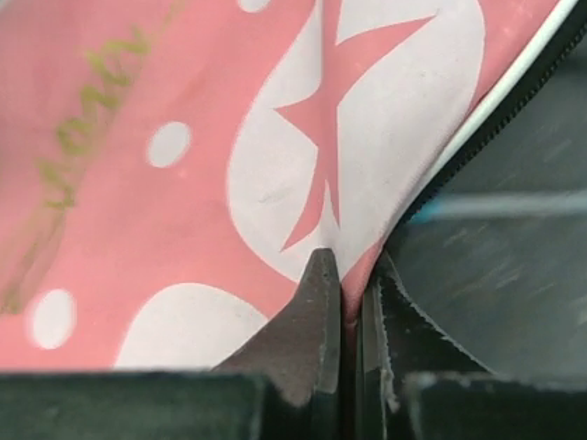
Measured from the camera, the spot at pixel x=83, y=178 is 227 millimetres away.
The extra depth of the spot at pixel x=119, y=101 over the spot at pixel x=370, y=65 is 89 millimetres.
The distance separating the spot at pixel x=370, y=65 and the spot at pixel x=60, y=117 is roughly 139 millimetres.
The camera's distance to the spot at pixel x=484, y=338 is greater than its distance to the spot at pixel x=257, y=178 by 81 millimetres.
The actual distance between the spot at pixel x=65, y=13 and the spot at pixel x=257, y=178 is close to 106 millimetres.
